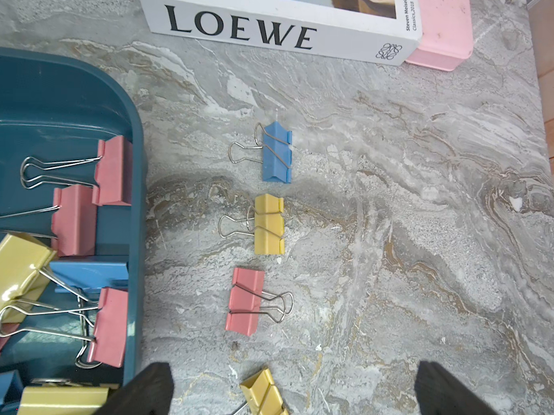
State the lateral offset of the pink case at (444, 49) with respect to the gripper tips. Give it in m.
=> right 0.168 meters
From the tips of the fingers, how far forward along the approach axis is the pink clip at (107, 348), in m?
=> 0.076 meters
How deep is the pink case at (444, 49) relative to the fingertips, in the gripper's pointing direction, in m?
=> 0.299 meters
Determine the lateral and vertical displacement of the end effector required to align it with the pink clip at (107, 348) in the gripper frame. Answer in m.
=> left 0.141 meters; down 0.080 meters
